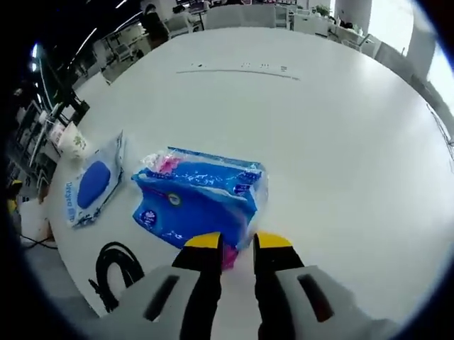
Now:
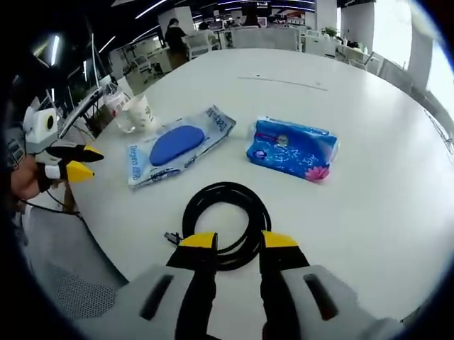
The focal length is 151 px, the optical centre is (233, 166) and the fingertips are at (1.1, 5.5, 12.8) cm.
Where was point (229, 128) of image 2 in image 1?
[119, 175]
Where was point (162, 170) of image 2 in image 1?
[83, 216]
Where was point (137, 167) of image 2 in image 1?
[72, 208]
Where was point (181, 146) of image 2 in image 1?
[95, 188]
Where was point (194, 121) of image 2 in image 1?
[107, 153]
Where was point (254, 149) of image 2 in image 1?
[143, 208]
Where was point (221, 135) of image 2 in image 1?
[116, 182]
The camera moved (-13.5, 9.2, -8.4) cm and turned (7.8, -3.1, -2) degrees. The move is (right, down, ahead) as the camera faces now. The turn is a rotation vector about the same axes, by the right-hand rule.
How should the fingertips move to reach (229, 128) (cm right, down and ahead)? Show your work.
Match in image 1: (119, 175)
Lens distortion: too large to triangulate
Depth ≈ 24.8 cm
Right of the camera = (x - centre x) * depth / focal length = (229 - 233) * 24.8 / 151 = -0.7 cm
Down from the camera = (y - centre y) * depth / focal length = (128 - 166) * 24.8 / 151 = -6.2 cm
From the fingertips = (right, down, depth) - fingertips = (-0.7, -6.2, 24.8) - (1.1, 5.5, 12.8) = (-1.8, -11.7, 12.0) cm
Between the fingers? no
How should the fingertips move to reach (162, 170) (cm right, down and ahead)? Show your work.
Match in image 1: (83, 216)
Lens distortion: too large to triangulate
Depth ≈ 23.2 cm
Right of the camera ≈ -12.0 cm
Down from the camera ≈ 0.7 cm
From the fingertips = (right, down, depth) - fingertips = (-12.0, 0.7, 23.2) - (1.1, 5.5, 12.8) = (-13.1, -4.8, 10.4) cm
Between the fingers? no
